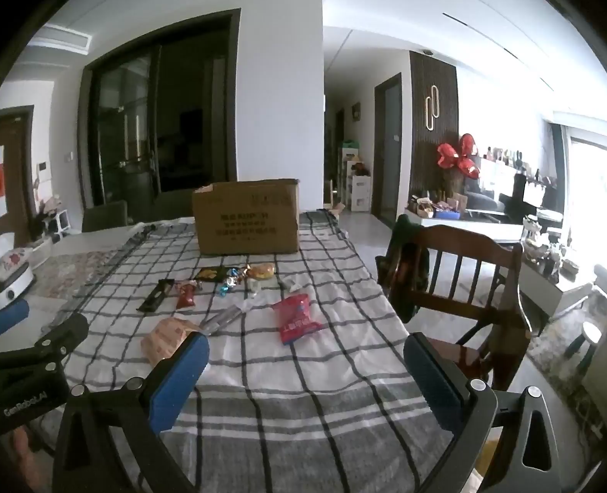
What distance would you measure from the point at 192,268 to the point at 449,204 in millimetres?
2670

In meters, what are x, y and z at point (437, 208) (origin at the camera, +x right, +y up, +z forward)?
(1.375, 0.410, 2.151)

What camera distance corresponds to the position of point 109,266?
479mm

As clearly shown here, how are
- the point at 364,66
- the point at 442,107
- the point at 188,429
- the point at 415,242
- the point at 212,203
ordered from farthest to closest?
the point at 364,66 > the point at 442,107 > the point at 415,242 > the point at 212,203 > the point at 188,429

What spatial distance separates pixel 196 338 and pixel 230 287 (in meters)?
0.307

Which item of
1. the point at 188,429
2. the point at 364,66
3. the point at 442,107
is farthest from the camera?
the point at 364,66

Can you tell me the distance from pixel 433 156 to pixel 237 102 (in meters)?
2.116

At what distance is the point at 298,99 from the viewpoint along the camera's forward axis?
1.378 meters

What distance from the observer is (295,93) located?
1361 millimetres

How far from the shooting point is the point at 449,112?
2.049 metres

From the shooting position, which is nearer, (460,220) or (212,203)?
(212,203)

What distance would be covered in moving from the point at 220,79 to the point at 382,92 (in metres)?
2.610

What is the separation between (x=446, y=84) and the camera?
75.21 inches

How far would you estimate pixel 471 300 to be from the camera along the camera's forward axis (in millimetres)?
479

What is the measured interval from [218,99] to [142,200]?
3.324ft

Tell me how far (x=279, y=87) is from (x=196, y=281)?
1.474 m

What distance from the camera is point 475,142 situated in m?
2.163

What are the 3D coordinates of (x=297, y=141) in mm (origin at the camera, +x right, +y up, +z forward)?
(-39, 707, 1492)

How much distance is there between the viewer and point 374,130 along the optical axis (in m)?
3.249

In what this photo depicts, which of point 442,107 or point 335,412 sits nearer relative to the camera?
point 335,412

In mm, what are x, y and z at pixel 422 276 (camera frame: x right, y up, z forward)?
(314, -75, 565)

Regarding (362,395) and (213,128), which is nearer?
(362,395)

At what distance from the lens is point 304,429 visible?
6.58 inches
